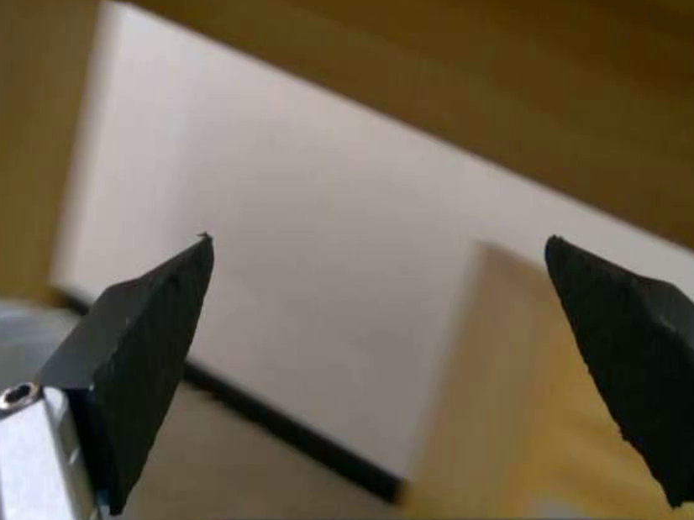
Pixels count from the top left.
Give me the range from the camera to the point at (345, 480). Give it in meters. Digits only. 0.833
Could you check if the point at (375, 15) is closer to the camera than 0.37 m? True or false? False.
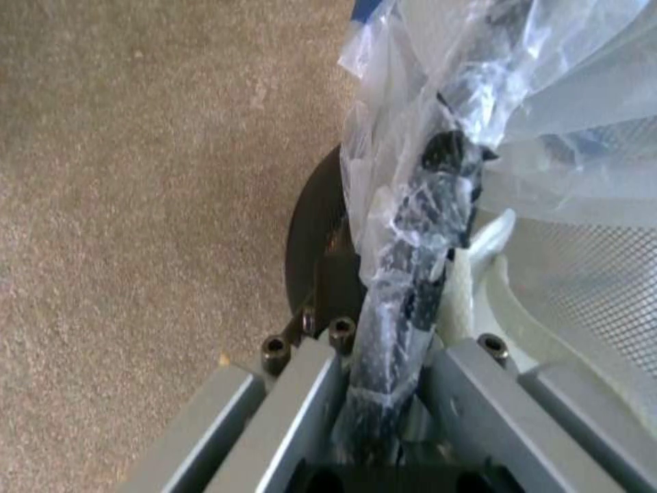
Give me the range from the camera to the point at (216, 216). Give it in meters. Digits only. 0.305
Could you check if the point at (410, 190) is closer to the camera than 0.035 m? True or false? False.
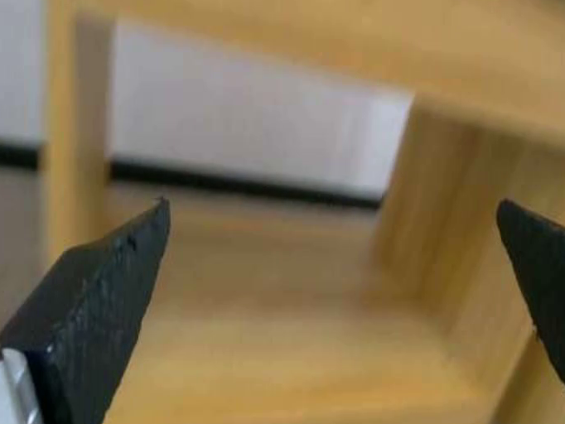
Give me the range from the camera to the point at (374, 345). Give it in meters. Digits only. 0.466
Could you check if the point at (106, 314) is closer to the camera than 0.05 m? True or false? False.
